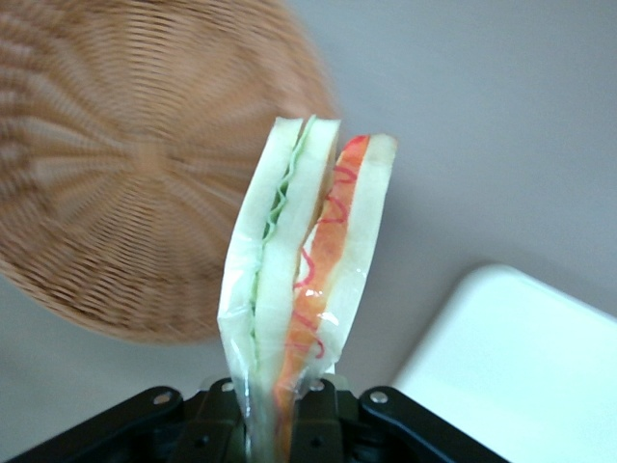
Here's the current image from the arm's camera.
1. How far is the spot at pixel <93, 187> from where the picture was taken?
30.7 cm.
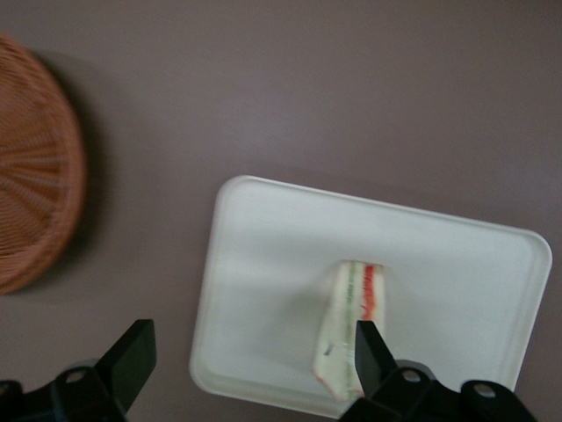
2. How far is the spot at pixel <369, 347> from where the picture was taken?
12.2 cm.
